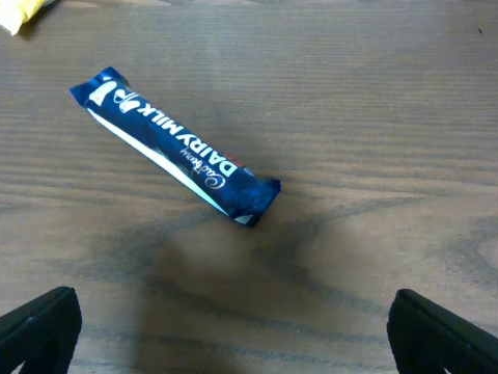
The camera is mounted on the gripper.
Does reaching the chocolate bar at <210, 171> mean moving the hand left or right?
Left
